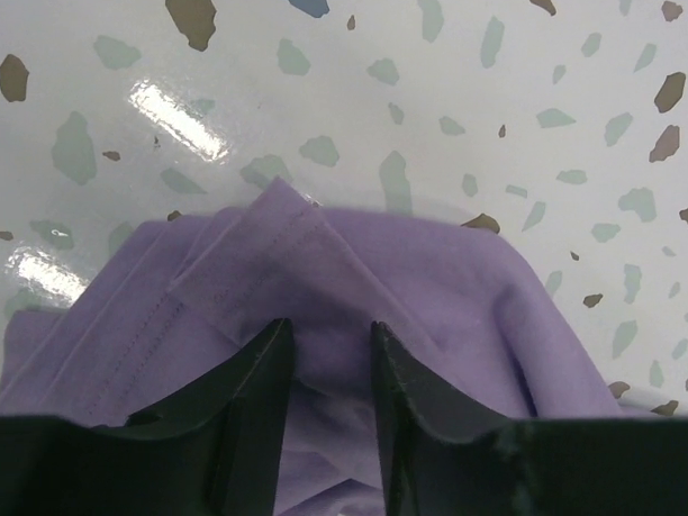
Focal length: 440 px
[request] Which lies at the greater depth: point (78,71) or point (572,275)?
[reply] Point (572,275).
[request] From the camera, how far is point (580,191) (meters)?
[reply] 0.187 m.
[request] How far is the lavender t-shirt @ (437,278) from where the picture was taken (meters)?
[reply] 0.168 m.
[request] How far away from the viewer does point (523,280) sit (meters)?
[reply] 0.170 m.
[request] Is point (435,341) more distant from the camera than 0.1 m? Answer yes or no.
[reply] Yes.
